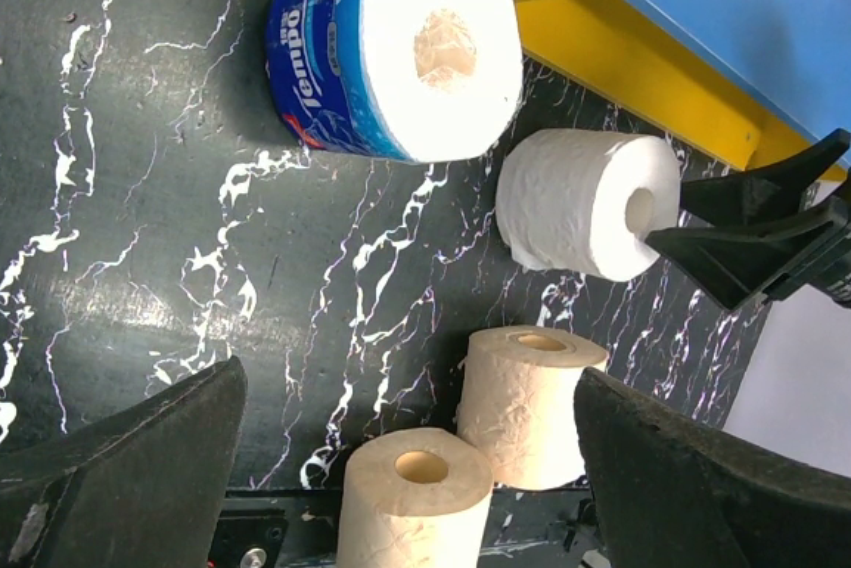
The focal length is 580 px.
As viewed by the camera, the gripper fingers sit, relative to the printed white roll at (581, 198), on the left.
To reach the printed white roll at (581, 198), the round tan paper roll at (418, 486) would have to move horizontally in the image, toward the right.
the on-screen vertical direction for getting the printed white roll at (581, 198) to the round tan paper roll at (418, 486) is down
